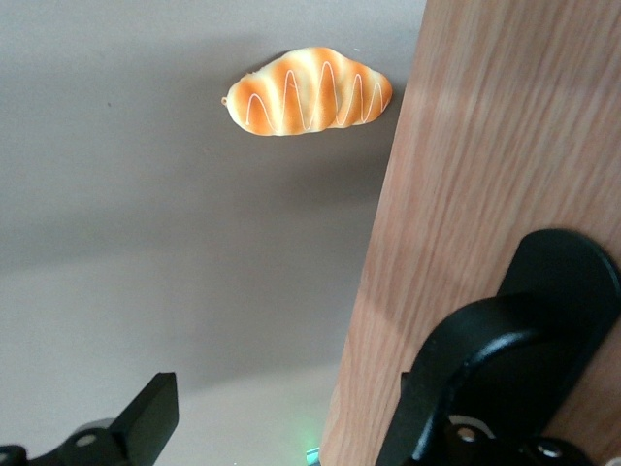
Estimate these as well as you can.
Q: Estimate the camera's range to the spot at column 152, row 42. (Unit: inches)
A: Estimated at 10.3 inches.
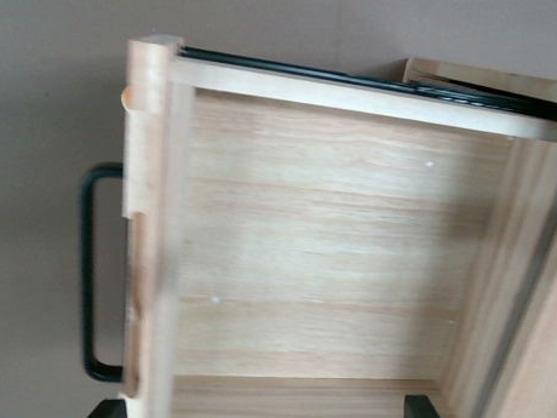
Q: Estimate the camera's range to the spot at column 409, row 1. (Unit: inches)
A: Estimated at 21.4 inches.
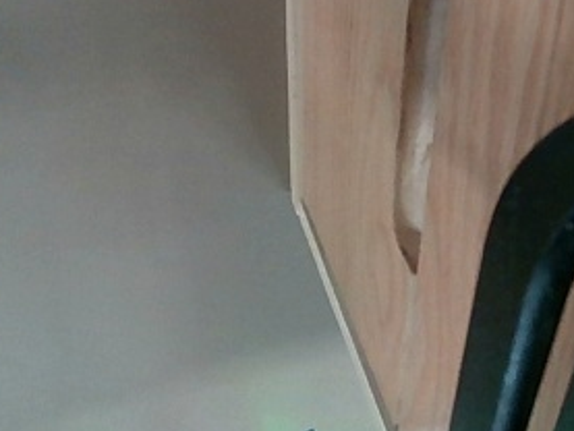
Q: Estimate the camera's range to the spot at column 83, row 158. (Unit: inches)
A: Estimated at 15.7 inches.
